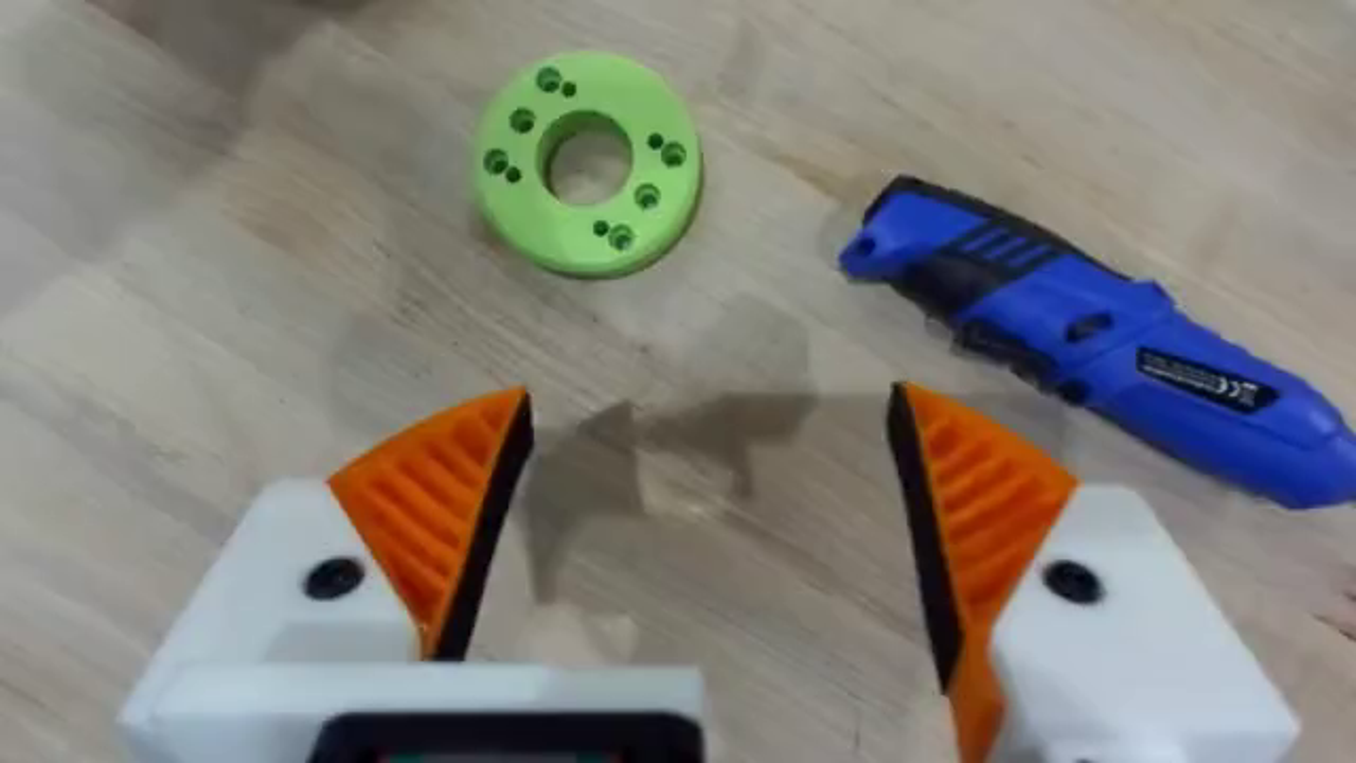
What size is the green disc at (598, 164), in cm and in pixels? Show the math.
Actual size ≈ 8.8 cm
Edge pixels: (473, 164), (700, 164)
Apparent size = 700 - 473 = 227 px
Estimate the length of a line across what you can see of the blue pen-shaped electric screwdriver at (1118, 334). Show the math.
Actual size ≈ 4.6 cm
Edge pixels: (1082, 404), (1145, 282)
Apparent size = √((1145 - 1082)² + (404 - 282)²) = 137 px
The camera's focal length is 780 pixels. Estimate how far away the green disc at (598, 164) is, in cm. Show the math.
Depth = focal length · actual size / apparent size = 780 · 8.8 / 227 = 30.2 cm
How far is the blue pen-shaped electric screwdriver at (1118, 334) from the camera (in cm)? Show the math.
Depth = focal length · actual size / apparent size = 780 · 4.6 / 137 = 26.2 cm
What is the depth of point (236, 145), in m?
0.323
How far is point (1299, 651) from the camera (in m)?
0.308
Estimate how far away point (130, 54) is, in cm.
32.5
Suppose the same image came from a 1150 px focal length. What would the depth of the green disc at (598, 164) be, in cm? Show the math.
Depth = focal length · actual size / apparent size = 1150 · 8.8 / 227 = 44.6 cm
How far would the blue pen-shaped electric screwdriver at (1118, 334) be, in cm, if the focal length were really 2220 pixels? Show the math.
Depth = focal length · actual size / apparent size = 2220 · 4.6 / 137 = 74.5 cm
